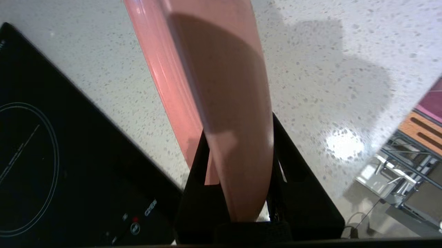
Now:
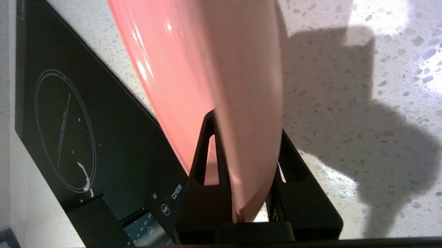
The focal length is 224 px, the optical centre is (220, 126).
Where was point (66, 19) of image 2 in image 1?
[54, 63]
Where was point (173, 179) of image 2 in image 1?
[148, 197]
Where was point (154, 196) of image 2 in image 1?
[125, 217]
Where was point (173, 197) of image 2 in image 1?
[146, 213]
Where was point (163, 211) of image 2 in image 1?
[133, 231]
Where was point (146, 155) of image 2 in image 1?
[122, 178]
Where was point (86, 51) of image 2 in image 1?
[72, 90]
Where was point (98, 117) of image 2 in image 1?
[71, 147]
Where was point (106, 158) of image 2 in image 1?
[71, 187]
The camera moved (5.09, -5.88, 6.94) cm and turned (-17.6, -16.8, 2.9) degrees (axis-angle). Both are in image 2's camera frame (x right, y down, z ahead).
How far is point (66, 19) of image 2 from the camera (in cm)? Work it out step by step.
Same point in image 1: (54, 63)
Lens distortion: small
With the camera's turn undone = (54, 63) rotated by (17.6, 16.8, -2.9) degrees = (122, 4)
Disparity in x = 122 − 66 = 56 px
Pixels from centre = 122 − 220 = -98 px
Depth = (focal length × move right − pixels from centre × move ahead) ÷ disparity = (224 × 5.09 − (-98) × 6.94) ÷ 56 = (1140.16 − (-680.12)) ÷ 56 = 1820.28 ÷ 56 = 32.5 cm
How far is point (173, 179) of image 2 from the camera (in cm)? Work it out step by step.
Same point in image 1: (148, 197)
Lens distortion: small
With the camera's turn undone = (148, 197) rotated by (17.6, 16.8, -2.9) degrees = (220, 126)
Disparity in y = 126 − 179 = -53 px
Pixels from centre = 126 − 126 = 0 px
Depth = (focal length × move down − pixels from centre × move ahead) ÷ disparity = (224 × (-5.88) − 0 × 6.94) ÷ (-53) = (-1317.12 − 0) ÷ (-53) = -1317.12 ÷ (-53) = 24.9 cm
